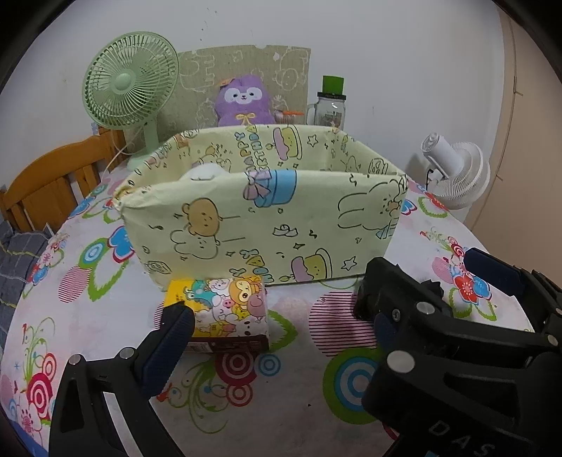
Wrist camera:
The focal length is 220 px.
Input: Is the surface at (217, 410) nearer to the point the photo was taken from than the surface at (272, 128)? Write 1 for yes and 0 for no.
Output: 1
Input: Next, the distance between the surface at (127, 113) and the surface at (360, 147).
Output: roughly 42 cm
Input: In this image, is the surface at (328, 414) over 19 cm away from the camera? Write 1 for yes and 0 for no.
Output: 0
